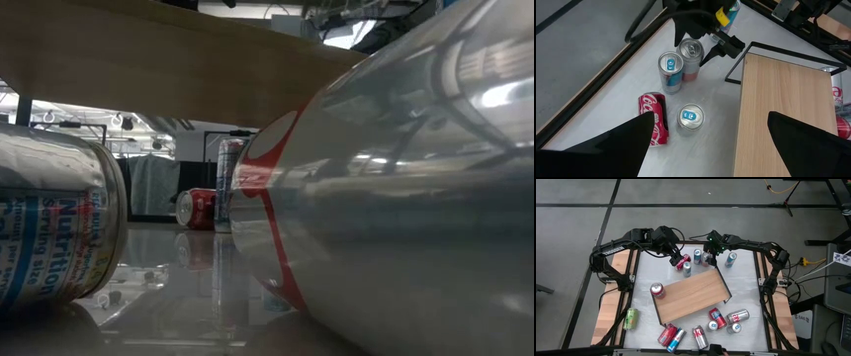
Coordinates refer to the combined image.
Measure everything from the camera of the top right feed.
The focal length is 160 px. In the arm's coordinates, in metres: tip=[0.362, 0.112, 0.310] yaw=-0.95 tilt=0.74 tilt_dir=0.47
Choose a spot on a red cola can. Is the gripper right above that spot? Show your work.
Red cola can: at (660, 126)
Where the gripper would land: (682, 144)
Offset right in the picture ≈ -0.053 m
Offset up in the picture ≈ 0.033 m
Picture right, in the arm's axes = (cos(yaw), sin(yaw)) = (cos(-0.95), sin(-0.95)) = (0.582, -0.813)
Picture up, in the arm's axes = (-sin(yaw), cos(yaw)) = (0.813, 0.582)
Move = offset right * picture right + offset up * picture up = -0.053 * (0.582, -0.813) + 0.033 * (0.813, 0.582) = (-0.004, 0.062) m
New position = tip + move = (0.362, 0.112) + (-0.004, 0.062) = (0.358, 0.174) m
Distance to move = sqrt((-0.004)^2 + 0.062^2) = 0.062 m
Lined up (within 0.02 m)? 0.062 >= 0.02, so no
